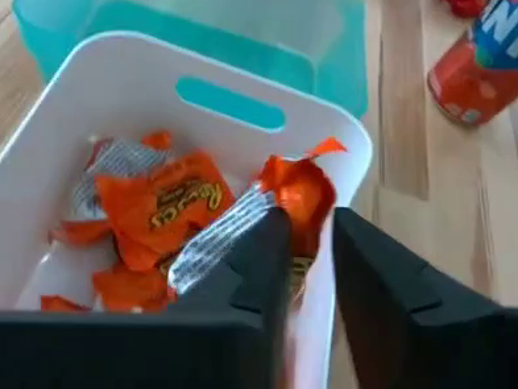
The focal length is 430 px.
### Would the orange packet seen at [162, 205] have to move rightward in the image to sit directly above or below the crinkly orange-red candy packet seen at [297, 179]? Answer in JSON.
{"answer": "yes"}

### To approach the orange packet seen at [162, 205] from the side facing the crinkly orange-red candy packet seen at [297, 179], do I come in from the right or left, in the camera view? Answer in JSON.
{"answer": "right"}

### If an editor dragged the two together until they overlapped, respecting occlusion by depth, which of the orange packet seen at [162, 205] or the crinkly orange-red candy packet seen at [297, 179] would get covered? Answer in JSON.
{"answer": "the orange packet"}

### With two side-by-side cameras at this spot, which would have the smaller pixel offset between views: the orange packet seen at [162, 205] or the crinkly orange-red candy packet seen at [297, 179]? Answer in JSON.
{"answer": "the orange packet"}

